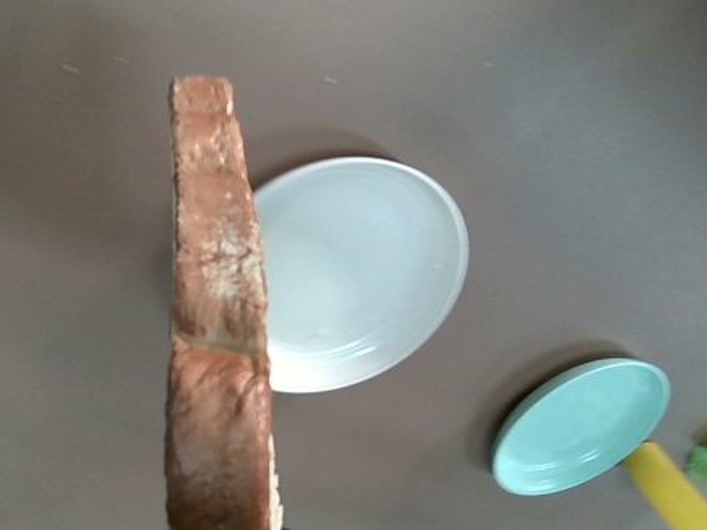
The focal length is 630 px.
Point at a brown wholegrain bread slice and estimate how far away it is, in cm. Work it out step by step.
Pixel: (221, 482)
Endpoints: (168, 381), (269, 377)
Apparent size = √((269 - 168)² + (381 - 377)²) = 101 px
Real size ≈ 1.6 cm
Distance = focal length · real size / apparent size = 630 · 1.6 / 101 = 10.0 cm
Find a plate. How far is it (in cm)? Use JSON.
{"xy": [365, 239], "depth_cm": 44.5}
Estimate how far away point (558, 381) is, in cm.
60.2
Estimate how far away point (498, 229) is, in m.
0.48
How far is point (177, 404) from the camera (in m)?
0.10
